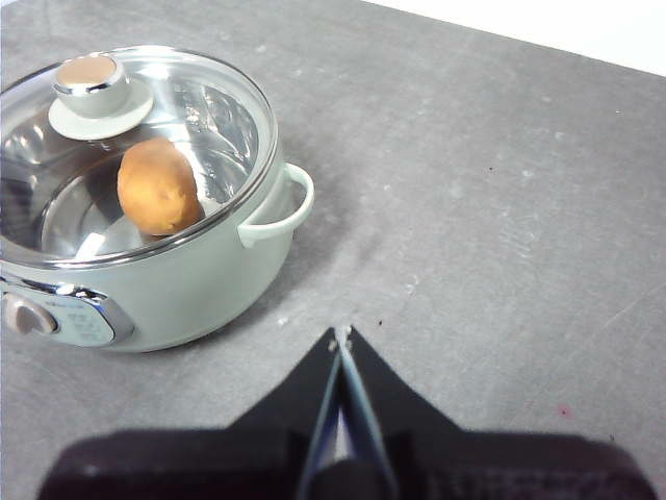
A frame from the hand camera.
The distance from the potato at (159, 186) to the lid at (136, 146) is 0.052 metres.
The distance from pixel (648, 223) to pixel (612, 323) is 0.137 metres.
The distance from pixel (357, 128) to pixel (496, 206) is 0.193 metres.
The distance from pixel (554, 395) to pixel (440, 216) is 0.200 metres.
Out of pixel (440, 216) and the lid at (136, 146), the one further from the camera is pixel (440, 216).
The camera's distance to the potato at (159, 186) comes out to 0.372 metres.
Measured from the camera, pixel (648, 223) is 0.481 metres away.
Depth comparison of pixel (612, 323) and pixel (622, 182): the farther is pixel (622, 182).
